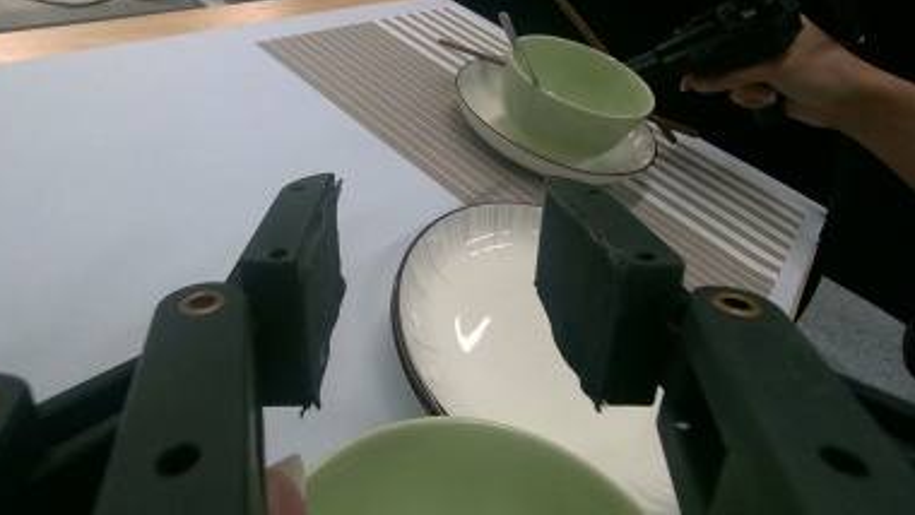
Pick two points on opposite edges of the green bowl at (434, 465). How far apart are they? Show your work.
Actual size ≈ 7.9 cm
Opposite edges: (316, 465), (588, 465)
Size in the image = 588 - 316 = 272 px
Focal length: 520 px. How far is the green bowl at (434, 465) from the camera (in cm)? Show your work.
Distance = focal length · actual size / size in the image = 520 · 7.9 / 272 = 15.1 cm
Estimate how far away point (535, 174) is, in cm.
42.3
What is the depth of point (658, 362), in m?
0.080
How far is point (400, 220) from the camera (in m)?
0.347
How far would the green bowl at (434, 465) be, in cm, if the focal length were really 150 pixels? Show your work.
Distance = focal length · actual size / size in the image = 150 · 7.9 / 272 = 4.4 cm
